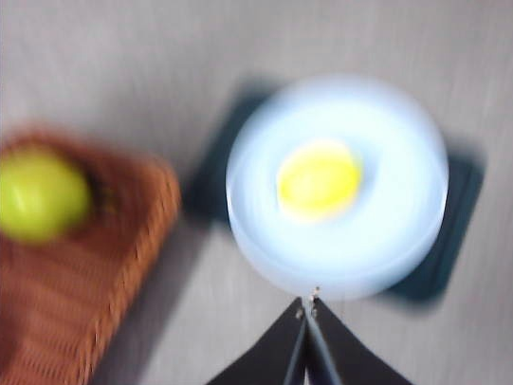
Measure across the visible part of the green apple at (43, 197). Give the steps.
Real span: about 8.3 cm
Opposite edges: (43, 242), (44, 147)
Span in the image = sqrt((44 - 43)^2 + (242 - 147)^2) = 95 px
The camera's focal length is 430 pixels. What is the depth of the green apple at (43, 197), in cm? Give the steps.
Depth = focal length * real span / span in the image = 430 * 8.3 / 95 = 37.6 cm
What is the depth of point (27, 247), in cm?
40.5
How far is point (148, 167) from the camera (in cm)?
36.6
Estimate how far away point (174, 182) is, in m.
0.365
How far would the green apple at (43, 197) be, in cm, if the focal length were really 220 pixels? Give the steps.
Depth = focal length * real span / span in the image = 220 * 8.3 / 95 = 19.2 cm
